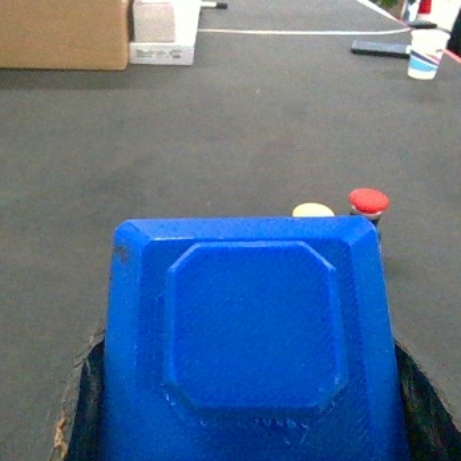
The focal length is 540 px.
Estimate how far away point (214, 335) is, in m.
0.078
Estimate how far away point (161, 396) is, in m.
0.076
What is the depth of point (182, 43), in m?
1.168
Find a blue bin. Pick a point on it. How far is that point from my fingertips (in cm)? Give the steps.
Where the fingertips would meet: at (235, 344), depth ≈ 10.0 cm
Blue bin: at (251, 401), depth ≈ 7.5 cm
Ahead = object depth - fingertip depth = 7.5 - 10.0 = -2.5 cm
Right of the fingertips ≈ 0.0 cm
Down from the fingertips ≈ 0.3 cm
Total distance = √(ahead² + right² + down²) = √((-2.5)² + 0.0² + 0.3²) = 2.5 cm
